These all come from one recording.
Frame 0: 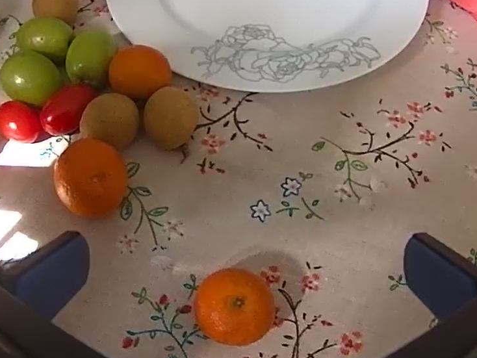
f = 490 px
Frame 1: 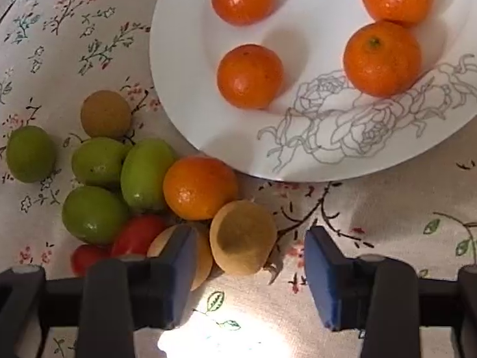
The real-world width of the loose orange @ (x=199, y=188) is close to three centimetres.
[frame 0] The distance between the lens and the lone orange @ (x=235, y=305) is eighteen centimetres.
